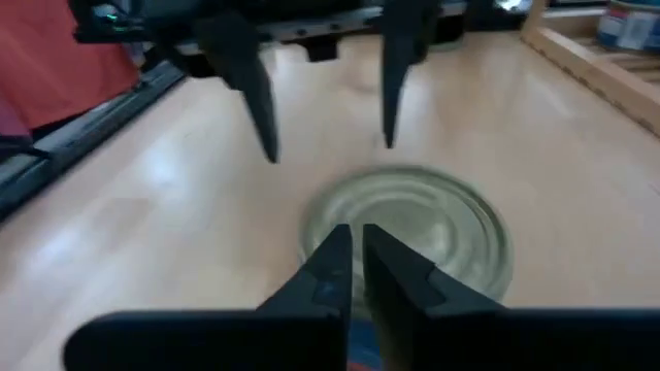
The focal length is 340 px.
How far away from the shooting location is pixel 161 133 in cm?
29.1

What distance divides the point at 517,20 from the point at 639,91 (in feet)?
0.749

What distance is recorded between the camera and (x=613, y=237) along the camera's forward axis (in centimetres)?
16.7

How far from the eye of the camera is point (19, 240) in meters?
0.199

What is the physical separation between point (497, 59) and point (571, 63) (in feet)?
0.228

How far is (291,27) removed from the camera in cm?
18.7

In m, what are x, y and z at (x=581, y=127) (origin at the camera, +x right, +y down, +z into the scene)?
(0.186, -0.044, 0.246)

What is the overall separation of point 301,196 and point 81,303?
125mm

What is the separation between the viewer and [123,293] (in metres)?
0.164

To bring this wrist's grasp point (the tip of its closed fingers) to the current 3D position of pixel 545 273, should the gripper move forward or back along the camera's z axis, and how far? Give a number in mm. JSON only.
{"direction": "forward", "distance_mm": 45}

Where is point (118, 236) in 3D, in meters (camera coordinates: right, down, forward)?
(-0.125, 0.030, 0.195)

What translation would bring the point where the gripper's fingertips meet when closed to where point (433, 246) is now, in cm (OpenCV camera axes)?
(4.1, 1.2, 5.7)

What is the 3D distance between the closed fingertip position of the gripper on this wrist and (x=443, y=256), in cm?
7.2

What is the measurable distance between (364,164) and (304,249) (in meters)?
0.086

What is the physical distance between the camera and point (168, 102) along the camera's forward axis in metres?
0.341

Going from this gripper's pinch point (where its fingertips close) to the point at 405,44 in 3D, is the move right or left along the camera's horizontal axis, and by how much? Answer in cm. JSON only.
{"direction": "right", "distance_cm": 2.9}

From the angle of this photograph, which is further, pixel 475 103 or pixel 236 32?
pixel 475 103

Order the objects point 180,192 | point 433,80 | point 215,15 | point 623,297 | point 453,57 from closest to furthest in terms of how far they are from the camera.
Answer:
point 623,297 → point 215,15 → point 180,192 → point 433,80 → point 453,57

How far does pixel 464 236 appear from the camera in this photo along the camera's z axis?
169 mm

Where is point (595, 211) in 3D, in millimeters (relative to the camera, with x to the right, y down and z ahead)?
(145, 14, 182)

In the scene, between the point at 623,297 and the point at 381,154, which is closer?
the point at 623,297

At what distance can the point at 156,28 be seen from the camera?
0.181 meters

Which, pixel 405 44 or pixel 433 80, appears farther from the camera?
pixel 433 80

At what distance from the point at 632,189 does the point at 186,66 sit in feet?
0.905

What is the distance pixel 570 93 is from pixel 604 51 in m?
0.144

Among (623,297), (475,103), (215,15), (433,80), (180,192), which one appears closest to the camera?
(623,297)

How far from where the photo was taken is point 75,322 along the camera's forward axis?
153mm
